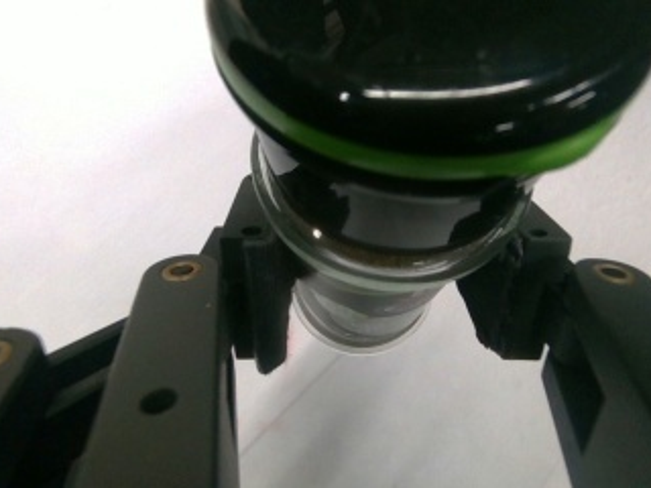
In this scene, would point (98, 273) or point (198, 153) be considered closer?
point (98, 273)

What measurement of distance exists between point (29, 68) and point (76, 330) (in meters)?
0.145

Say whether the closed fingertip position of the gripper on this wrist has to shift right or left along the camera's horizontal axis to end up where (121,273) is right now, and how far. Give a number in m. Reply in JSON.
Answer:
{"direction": "left", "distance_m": 0.098}

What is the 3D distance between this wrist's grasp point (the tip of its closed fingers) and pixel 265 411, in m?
0.104

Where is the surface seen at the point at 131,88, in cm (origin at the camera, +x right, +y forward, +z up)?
(-10.0, 23.2, 8.1)

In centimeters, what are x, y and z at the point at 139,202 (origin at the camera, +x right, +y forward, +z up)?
(-8.6, 20.8, 1.9)

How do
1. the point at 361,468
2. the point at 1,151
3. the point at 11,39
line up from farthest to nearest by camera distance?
the point at 11,39, the point at 1,151, the point at 361,468

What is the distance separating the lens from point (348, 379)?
18.1 centimetres

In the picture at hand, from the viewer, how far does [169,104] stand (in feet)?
0.752

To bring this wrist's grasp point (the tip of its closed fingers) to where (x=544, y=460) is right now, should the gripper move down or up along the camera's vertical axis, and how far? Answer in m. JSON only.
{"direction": "down", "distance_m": 0.091}

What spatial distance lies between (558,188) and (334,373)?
14.7cm

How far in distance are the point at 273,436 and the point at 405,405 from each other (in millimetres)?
54

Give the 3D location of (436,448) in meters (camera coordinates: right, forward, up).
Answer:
(0.044, 0.172, -0.081)

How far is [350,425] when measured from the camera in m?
0.175

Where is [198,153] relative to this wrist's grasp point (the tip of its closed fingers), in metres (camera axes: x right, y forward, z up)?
(-0.071, 0.112, 0.040)

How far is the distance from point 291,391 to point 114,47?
20.3 cm

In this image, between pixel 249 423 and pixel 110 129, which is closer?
pixel 249 423

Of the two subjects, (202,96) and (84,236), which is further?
(202,96)

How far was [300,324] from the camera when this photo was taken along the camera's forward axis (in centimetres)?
18.9

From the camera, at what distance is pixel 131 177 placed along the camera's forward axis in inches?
8.38

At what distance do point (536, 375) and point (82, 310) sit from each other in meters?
0.194

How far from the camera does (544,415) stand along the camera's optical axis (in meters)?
0.179

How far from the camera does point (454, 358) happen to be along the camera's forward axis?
0.186 m

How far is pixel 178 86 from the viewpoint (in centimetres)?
23.4

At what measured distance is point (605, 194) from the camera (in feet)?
0.724

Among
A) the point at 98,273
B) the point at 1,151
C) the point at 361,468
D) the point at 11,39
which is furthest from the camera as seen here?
the point at 11,39
